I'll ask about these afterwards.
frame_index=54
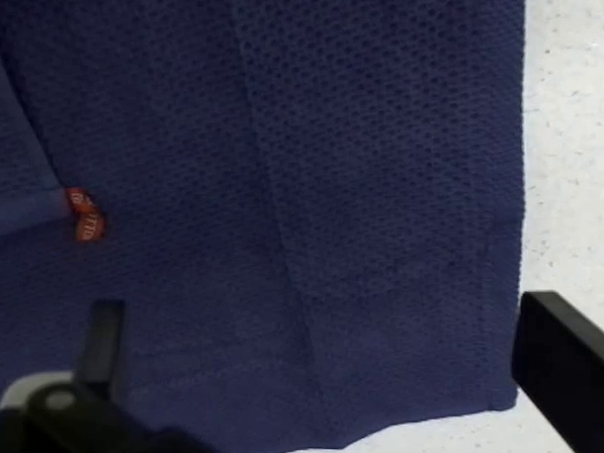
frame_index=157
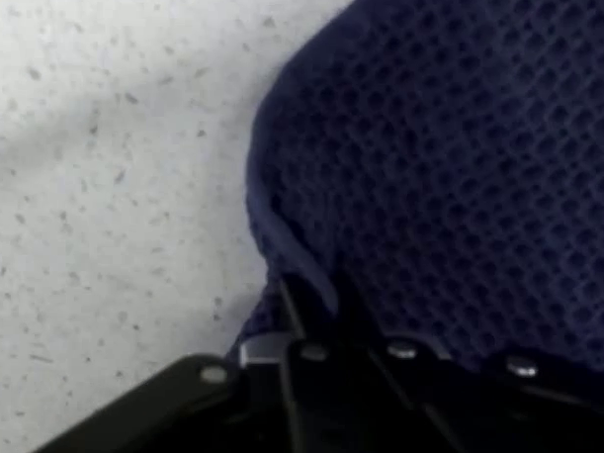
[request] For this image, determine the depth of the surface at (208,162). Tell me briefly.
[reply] It's roughly 0.168 m from the lens.
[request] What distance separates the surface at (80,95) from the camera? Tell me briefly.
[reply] About 0.164 m from the camera.
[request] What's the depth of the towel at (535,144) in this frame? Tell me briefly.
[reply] About 0.158 m.
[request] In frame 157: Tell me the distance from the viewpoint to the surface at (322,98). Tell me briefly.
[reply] Close to 0.159 m.
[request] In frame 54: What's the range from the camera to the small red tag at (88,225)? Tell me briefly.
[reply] Depth: 0.348 m.
